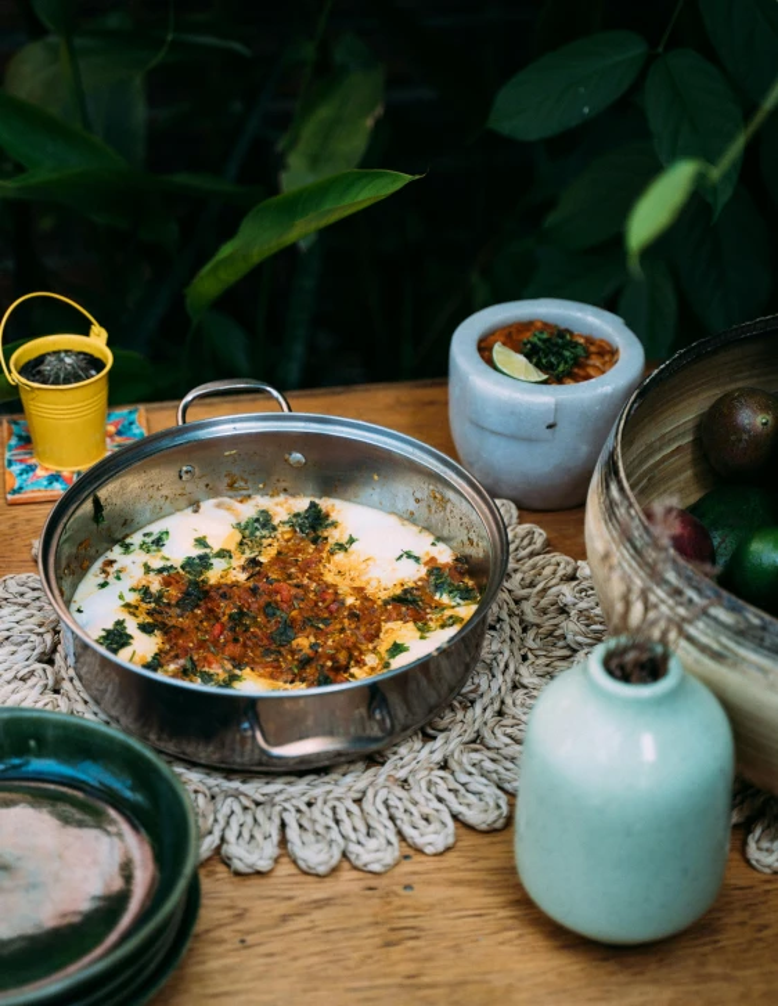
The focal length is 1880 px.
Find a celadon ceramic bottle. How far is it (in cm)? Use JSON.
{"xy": [623, 803], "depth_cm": 93.0}
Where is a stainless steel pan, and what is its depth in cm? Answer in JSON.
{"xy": [292, 472], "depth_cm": 129.3}
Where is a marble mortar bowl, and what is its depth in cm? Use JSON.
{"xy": [540, 414], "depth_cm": 125.8}
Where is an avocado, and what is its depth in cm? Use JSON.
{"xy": [734, 516], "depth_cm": 113.4}
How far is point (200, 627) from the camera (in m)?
1.166
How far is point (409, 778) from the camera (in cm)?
108.8
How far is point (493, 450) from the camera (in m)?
1.293
